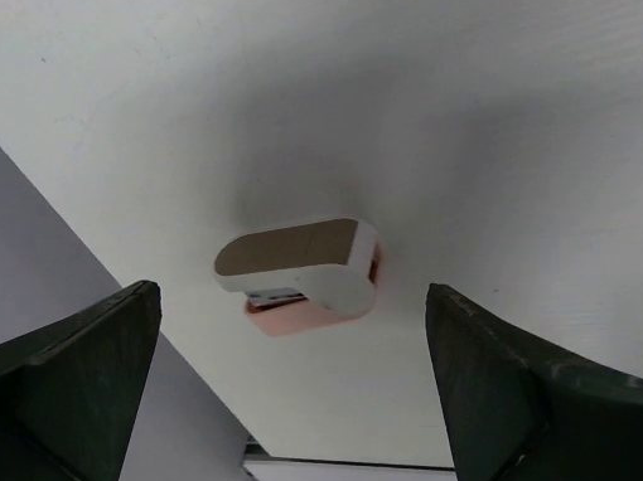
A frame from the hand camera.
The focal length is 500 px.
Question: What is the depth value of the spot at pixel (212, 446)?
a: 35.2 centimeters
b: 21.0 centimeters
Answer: a

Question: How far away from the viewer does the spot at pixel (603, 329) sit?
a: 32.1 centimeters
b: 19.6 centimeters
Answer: b

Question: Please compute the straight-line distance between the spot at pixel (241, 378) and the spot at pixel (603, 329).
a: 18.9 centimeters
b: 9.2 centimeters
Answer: a

